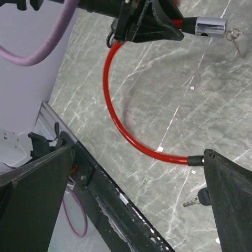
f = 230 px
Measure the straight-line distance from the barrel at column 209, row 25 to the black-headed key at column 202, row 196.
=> 252 mm.
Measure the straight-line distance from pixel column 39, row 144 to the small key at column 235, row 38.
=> 475 mm.
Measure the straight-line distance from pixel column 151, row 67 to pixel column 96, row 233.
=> 394 mm.
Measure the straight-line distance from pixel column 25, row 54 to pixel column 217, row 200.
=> 753 mm.
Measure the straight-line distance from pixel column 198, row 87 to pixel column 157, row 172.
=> 172 mm.
